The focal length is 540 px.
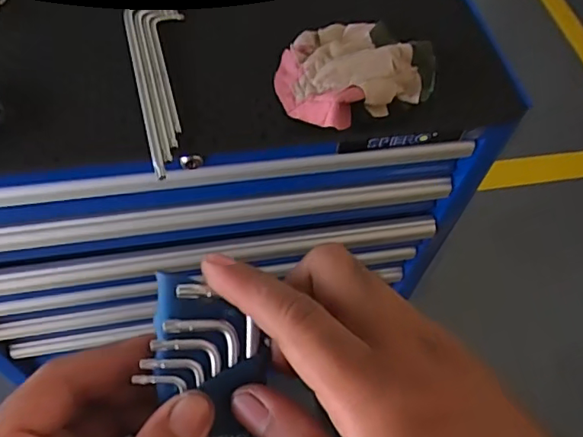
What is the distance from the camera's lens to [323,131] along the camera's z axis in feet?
1.667

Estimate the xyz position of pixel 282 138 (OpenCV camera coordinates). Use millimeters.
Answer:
(-9, -75, 514)

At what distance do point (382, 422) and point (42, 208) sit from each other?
21.48 inches

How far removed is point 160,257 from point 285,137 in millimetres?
349

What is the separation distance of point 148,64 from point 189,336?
39.7 centimetres

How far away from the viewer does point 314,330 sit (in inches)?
7.14

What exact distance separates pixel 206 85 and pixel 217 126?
6.0cm

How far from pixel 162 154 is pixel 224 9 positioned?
234 mm

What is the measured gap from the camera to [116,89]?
1.677ft

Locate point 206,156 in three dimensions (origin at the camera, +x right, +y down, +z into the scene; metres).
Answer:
(-0.079, -0.058, 0.508)

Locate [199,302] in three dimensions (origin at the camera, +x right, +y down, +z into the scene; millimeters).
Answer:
(-35, 32, 207)

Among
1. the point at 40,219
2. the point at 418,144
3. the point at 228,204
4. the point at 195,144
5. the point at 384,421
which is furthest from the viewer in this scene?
the point at 228,204

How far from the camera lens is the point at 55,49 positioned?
53.5cm

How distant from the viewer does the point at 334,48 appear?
1.823 ft

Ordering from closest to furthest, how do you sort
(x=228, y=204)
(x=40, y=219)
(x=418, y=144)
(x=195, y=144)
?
(x=195, y=144), (x=418, y=144), (x=40, y=219), (x=228, y=204)

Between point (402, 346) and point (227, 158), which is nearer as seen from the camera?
point (402, 346)

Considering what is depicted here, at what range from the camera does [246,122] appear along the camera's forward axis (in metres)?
0.515

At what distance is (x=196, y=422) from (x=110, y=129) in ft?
1.202

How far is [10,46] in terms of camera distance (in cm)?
53.8

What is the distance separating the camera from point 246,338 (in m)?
0.212

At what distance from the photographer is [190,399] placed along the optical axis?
0.195m

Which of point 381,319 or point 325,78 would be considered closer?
point 381,319

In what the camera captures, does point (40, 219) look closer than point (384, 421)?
No
